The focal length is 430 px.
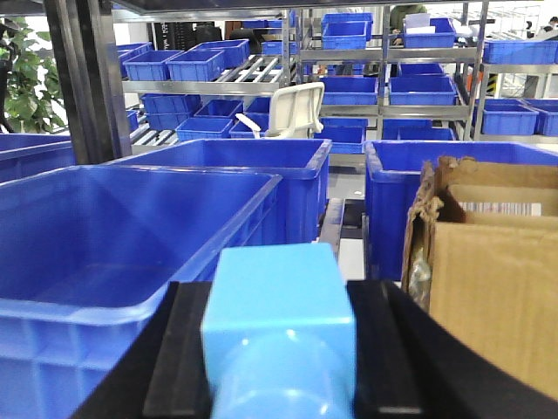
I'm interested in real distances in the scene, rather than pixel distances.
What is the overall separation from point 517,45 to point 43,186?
8.098 feet

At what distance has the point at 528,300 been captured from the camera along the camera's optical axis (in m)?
0.294

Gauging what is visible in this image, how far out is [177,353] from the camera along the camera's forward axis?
0.083m

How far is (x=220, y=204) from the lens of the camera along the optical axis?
0.630 meters

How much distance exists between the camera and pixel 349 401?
0.268 feet

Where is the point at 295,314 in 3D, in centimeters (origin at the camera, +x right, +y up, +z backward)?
(0.3, -2.4, -8.9)

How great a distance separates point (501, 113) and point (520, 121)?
10.5 centimetres

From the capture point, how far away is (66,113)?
86.7cm

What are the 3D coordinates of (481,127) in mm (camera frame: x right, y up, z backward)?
(1138, 391, -2441)

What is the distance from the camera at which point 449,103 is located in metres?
2.517

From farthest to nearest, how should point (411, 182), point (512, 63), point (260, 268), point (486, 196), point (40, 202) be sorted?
point (512, 63)
point (411, 182)
point (40, 202)
point (486, 196)
point (260, 268)

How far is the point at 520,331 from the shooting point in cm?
29.9

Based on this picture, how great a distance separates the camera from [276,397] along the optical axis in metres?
0.076

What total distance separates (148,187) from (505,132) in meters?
2.309

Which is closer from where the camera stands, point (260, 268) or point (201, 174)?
point (260, 268)

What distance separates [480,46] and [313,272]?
2624 mm

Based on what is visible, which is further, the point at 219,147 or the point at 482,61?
the point at 482,61

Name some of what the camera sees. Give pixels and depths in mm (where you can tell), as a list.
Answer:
- light-blue block [279, 315]: 88 mm
- torn cardboard box [487, 288]: 300 mm
- potted plant [22, 78]
- white chair [302, 109]: 2144 mm
- blue bin [114, 235]: 666 mm
